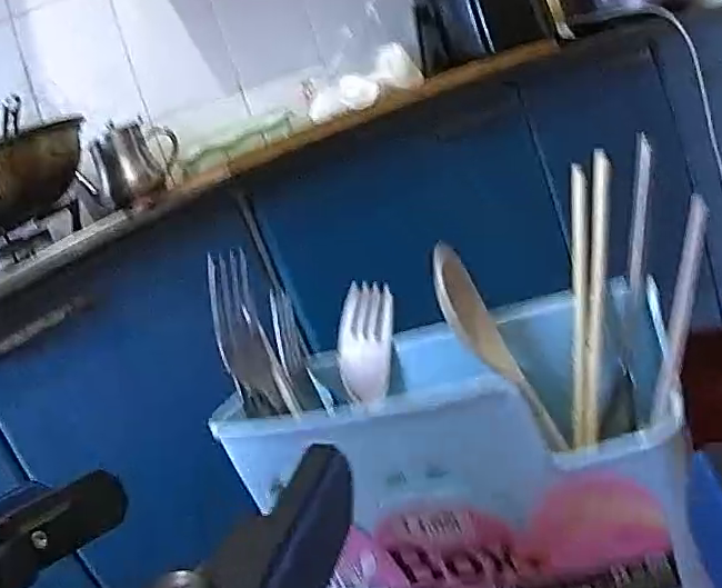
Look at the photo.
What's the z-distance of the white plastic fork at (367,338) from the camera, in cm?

I'd estimate 30.8 centimeters.

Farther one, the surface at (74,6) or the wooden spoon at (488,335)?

It would be the surface at (74,6).

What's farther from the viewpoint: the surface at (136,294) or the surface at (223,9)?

Looks like the surface at (223,9).

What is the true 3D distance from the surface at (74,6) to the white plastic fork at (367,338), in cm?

That's roughly 115.1 centimeters.

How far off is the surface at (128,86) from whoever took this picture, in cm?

Depth: 120.4 centimeters.

